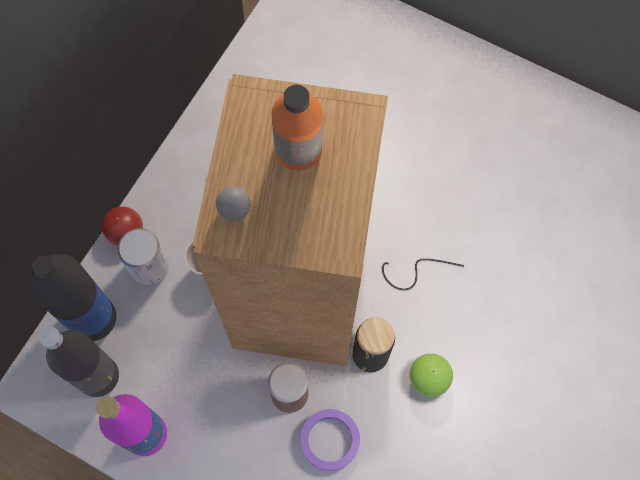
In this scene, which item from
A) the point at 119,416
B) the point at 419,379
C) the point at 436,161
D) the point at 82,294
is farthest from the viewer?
the point at 436,161

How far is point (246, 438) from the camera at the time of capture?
1.52 meters

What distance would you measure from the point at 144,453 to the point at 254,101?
67.1cm

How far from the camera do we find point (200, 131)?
171.7 centimetres

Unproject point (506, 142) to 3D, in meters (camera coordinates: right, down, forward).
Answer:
(0.368, -0.192, 1.714)

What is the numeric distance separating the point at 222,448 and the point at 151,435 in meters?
0.16

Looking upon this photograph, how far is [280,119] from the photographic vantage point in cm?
101.0

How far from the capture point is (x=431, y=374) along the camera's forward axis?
1487 mm

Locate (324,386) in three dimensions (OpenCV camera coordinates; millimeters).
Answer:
(8, 261, 1549)

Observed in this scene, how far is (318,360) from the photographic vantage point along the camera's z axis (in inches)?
61.06

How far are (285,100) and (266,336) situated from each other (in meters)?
0.56

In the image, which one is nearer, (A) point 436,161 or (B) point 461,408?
(B) point 461,408

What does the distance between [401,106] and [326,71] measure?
6.68 inches

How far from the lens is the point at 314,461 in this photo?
4.860 feet

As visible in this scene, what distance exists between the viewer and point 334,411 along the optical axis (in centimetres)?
151.0

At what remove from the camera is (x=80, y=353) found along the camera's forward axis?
1.35 m

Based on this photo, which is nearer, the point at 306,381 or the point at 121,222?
the point at 306,381
